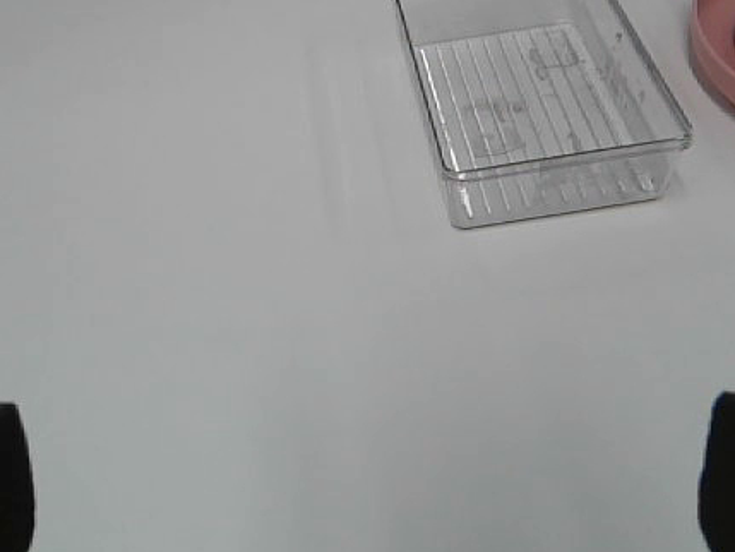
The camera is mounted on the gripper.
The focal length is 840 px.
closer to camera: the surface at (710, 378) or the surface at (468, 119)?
The surface at (710, 378)
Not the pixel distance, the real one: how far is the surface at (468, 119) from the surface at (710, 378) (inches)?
About 8.5 inches
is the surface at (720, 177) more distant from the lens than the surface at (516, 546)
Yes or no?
Yes
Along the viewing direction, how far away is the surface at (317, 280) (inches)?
About 18.0 inches
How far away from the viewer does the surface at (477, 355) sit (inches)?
About 16.6 inches
